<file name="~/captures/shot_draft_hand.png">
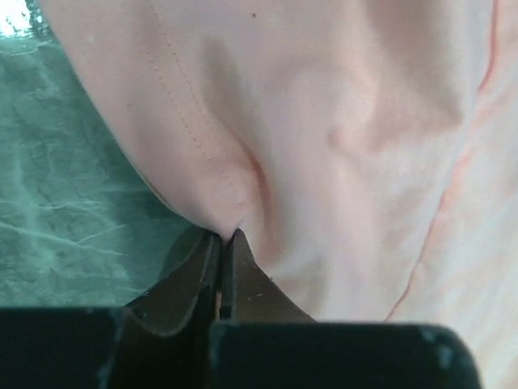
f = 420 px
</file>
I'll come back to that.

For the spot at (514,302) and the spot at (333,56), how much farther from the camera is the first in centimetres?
The spot at (514,302) is 8.8 centimeters farther back.
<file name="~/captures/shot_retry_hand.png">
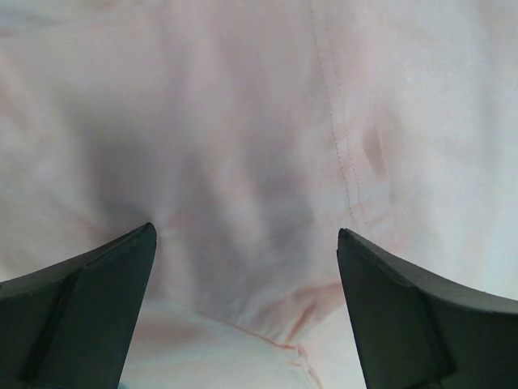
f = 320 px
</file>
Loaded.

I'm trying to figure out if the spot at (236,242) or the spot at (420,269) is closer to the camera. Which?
Should be the spot at (420,269).
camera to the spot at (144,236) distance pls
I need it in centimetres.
Its depth is about 13.7 centimeters.
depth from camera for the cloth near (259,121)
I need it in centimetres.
Maybe 15.7 centimeters.
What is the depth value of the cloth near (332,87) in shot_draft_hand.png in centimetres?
It's 15.0 centimeters away.
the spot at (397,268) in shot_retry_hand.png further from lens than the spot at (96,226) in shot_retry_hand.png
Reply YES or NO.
NO
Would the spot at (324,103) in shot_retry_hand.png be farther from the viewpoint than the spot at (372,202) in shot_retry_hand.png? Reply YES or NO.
NO
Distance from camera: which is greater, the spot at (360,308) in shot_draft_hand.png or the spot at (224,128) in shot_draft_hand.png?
The spot at (360,308) in shot_draft_hand.png, it's more distant.
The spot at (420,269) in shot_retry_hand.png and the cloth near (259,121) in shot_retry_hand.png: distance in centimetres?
It comes to 9.8 centimeters.
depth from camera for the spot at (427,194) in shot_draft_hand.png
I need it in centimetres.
I'd estimate 18.3 centimeters.
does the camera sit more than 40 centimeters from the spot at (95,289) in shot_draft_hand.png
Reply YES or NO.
NO
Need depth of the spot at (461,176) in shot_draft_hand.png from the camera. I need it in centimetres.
Around 18.6 centimeters.
